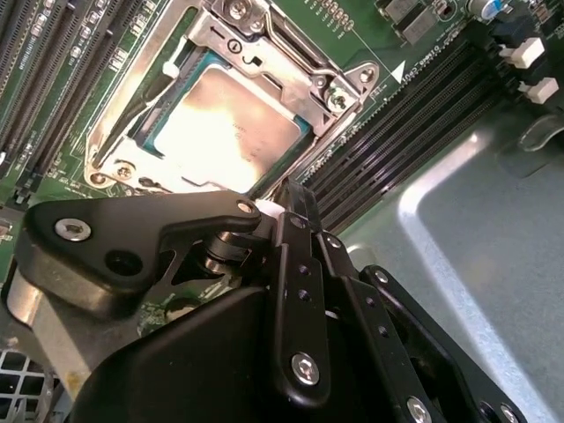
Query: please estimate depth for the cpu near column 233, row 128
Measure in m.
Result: Around 0.122 m.
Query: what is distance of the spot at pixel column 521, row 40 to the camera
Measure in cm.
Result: 10.9 cm from the camera.
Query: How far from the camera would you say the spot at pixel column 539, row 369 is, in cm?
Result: It's about 11.3 cm away.
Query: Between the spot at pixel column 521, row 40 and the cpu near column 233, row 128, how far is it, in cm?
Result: Looks like 9.6 cm.
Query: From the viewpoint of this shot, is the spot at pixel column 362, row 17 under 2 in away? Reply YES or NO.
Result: NO
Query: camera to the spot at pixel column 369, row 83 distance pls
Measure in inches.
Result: Close to 5.0 in.
